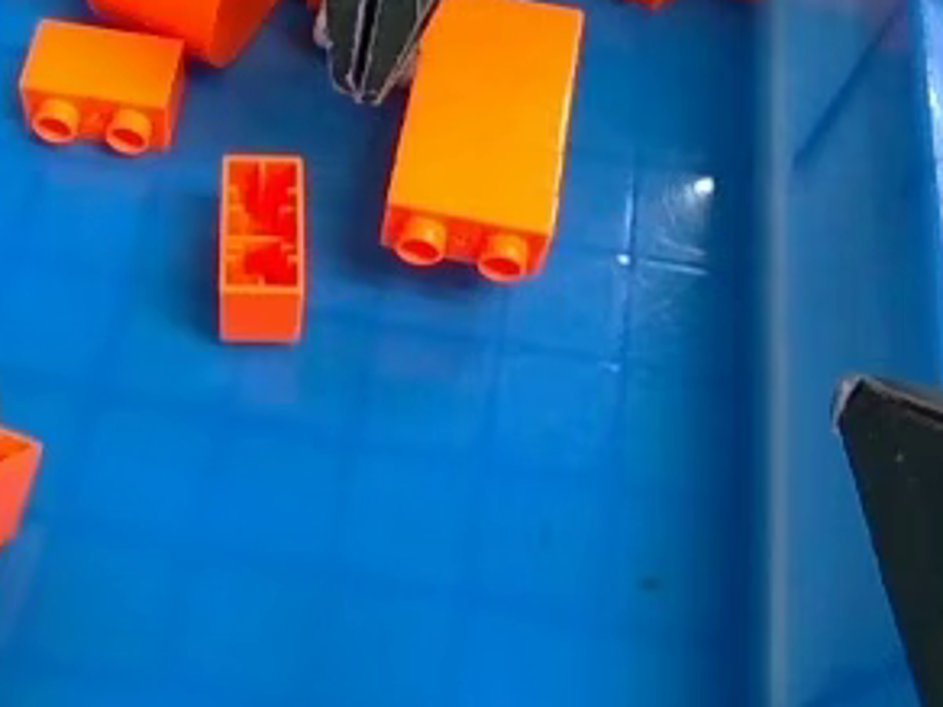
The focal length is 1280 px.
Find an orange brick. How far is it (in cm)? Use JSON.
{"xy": [489, 108], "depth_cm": 23.0}
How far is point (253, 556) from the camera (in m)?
0.22
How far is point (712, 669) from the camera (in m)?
0.21
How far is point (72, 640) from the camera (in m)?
0.21
